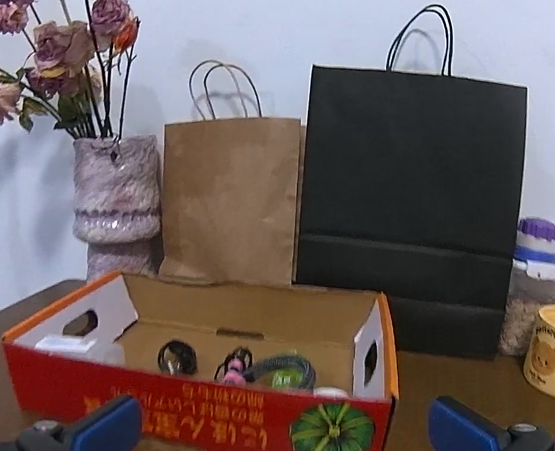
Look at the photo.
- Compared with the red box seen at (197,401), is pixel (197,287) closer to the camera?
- No
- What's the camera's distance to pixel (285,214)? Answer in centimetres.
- ~57.1 cm
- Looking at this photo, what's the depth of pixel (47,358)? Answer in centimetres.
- ~31.0 cm
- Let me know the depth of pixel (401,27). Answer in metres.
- ~0.555 m
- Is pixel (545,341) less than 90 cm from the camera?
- Yes
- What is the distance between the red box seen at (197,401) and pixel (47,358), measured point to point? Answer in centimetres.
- ~13.3 cm
